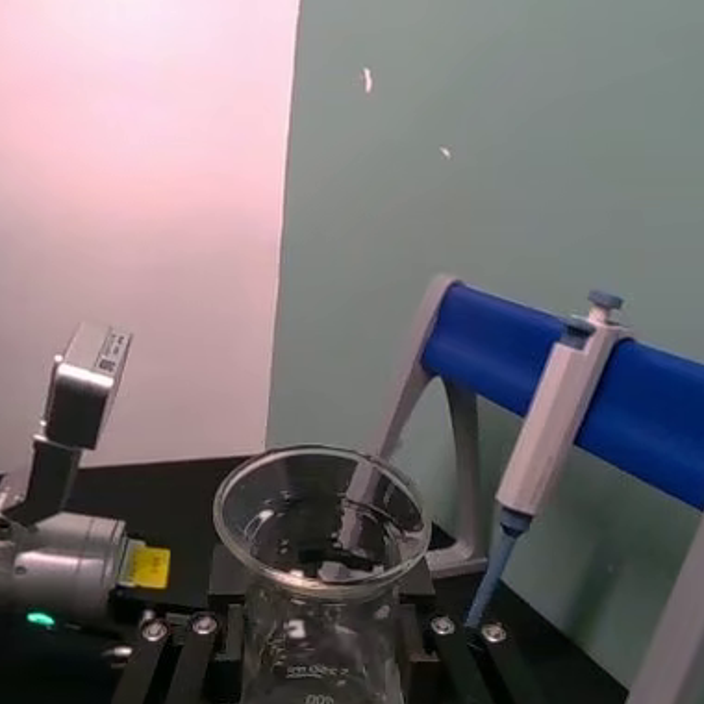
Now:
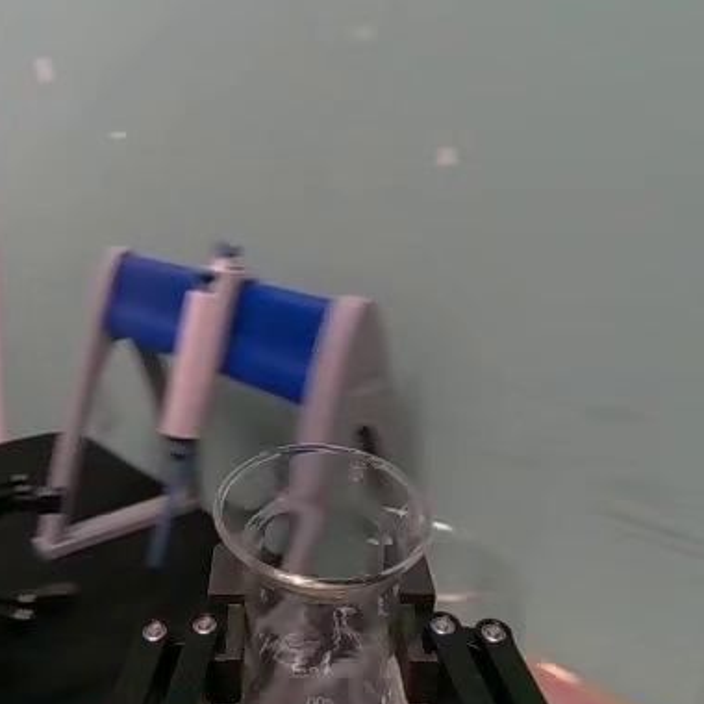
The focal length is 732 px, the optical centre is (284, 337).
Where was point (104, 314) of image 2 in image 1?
[423, 346]
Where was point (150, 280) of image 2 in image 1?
[485, 318]
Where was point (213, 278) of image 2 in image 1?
[587, 332]
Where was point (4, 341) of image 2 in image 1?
[284, 348]
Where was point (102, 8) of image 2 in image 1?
[446, 15]
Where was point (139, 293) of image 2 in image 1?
[468, 330]
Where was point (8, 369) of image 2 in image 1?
[284, 376]
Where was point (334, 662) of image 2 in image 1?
moved
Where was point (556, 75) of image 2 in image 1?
out of view
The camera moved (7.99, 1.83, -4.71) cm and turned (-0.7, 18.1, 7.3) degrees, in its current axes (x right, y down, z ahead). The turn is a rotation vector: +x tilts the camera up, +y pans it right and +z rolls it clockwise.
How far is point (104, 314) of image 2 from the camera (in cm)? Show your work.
In image 1: (423, 346)
Lens distortion: small
Without the rotation = (423, 346) rotated by (0.7, -18.1, -7.3) degrees = (190, 334)
Shift in x = 190 - 104 = 86 px
Pixels from centre = 190 - 284 = -94 px
Depth = (focal length * move right - pixels from centre * move ahead) / shift = (732 * 7.99 - (-94) * (-4.71)) / 86 = (5848.68 - 442.74) / 86 = 5405.94 / 86 = 62.9 cm
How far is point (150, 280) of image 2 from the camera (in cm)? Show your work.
In image 1: (485, 318)
Lens distortion: small
Without the rotation = (485, 318) rotated by (0.7, -18.1, -7.3) degrees = (245, 300)
Shift in x = 245 - 150 = 95 px
Pixels from centre = 245 - 284 = -39 px
Depth = (focal length * move right - pixels from centre * move ahead) / shift = (732 * 7.99 - (-39) * (-4.71)) / 95 = (5848.68 - 183.69) / 95 = 5664.99 / 95 = 59.6 cm
